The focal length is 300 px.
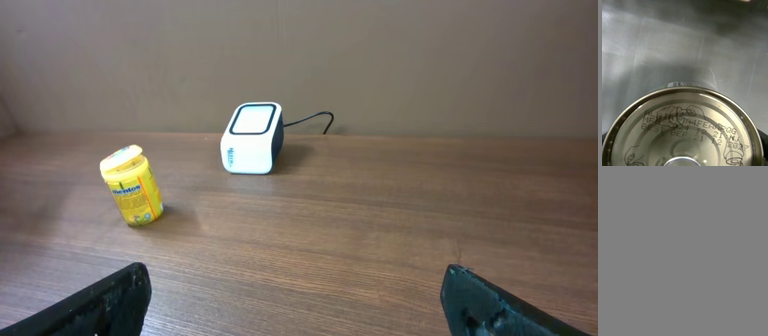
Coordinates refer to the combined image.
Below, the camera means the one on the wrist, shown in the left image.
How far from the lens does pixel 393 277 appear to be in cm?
30.3

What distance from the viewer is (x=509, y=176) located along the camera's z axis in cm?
43.9

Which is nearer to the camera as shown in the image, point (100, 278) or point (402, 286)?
point (402, 286)

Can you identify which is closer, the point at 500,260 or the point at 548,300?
the point at 548,300

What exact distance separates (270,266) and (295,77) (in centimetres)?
40.0

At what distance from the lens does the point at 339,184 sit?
46.5cm

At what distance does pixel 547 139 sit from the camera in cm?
52.6

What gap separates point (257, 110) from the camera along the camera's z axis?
549 millimetres

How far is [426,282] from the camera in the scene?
29.3cm

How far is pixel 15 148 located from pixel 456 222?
979mm

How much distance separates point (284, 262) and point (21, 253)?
0.350 metres

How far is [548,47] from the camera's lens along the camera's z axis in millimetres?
478

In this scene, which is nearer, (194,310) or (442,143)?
(194,310)

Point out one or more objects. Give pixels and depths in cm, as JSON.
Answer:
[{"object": "yellow container", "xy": [133, 187], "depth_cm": 39.0}, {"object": "scanner", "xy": [252, 138], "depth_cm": 49.8}]

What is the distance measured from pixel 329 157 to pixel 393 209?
177 millimetres

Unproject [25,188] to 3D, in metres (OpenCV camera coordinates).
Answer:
(-0.499, 0.041, 0.553)

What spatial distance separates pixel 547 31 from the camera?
0.467m

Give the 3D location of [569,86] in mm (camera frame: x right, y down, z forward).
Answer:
(450, -133, 495)
